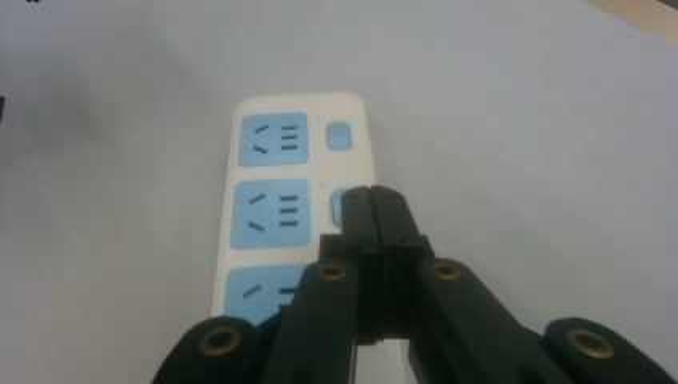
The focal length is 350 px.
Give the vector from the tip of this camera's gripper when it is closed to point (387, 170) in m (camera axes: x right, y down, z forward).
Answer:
(0.020, -0.019, 0.089)

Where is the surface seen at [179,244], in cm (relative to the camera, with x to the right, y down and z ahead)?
(-8.2, 2.7, 17.8)

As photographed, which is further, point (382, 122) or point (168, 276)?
point (382, 122)

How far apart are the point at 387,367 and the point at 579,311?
10.3 centimetres

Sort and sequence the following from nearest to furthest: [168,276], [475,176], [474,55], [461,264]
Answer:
1. [461,264]
2. [168,276]
3. [475,176]
4. [474,55]

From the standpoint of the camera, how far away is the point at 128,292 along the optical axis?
0.545ft

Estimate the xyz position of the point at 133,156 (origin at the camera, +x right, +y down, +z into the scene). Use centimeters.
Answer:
(-12.2, -2.1, 20.7)

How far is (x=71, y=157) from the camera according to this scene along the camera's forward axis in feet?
0.677

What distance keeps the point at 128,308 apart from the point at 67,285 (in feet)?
0.113

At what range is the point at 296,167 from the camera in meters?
0.167

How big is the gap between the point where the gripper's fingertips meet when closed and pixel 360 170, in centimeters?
5.7

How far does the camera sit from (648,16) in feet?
0.902

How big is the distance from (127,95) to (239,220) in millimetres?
148

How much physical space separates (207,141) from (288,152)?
2.77 inches

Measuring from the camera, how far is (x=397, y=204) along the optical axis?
0.333 feet

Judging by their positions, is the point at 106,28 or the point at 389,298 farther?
the point at 106,28

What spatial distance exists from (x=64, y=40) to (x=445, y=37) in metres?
0.288

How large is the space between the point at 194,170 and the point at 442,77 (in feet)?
0.571

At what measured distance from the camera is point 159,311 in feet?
0.531

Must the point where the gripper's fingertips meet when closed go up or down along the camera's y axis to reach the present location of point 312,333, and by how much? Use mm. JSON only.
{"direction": "down", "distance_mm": 16}

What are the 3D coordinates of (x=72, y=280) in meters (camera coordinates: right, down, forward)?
(-0.130, 0.044, 0.169)

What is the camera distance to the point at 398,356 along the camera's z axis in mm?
125

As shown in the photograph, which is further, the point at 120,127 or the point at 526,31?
the point at 526,31

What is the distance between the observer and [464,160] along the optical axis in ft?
0.673

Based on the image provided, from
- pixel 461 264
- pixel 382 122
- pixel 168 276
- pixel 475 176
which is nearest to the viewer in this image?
pixel 461 264

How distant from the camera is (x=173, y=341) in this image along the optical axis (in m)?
0.155

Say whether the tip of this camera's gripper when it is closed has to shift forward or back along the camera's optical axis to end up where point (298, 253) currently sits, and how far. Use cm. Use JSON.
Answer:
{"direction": "forward", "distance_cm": 3.2}
